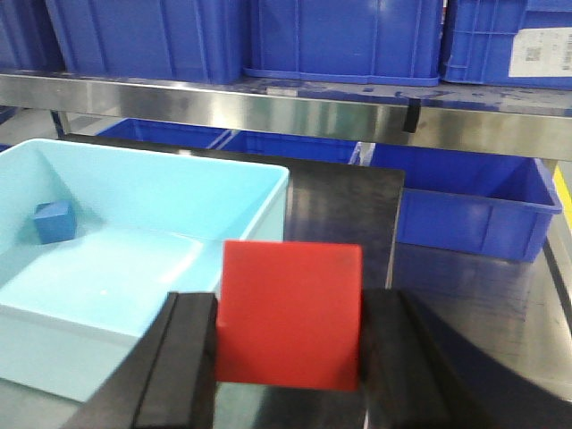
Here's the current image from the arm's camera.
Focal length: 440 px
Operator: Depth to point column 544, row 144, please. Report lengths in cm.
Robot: 56.7
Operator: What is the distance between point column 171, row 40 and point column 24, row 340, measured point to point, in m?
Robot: 0.551
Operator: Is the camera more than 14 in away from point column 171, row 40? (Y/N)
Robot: Y
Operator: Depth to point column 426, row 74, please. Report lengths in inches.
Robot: 29.3
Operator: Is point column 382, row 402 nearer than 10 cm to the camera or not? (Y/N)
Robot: Y
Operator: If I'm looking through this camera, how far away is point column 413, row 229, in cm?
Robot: 116.0
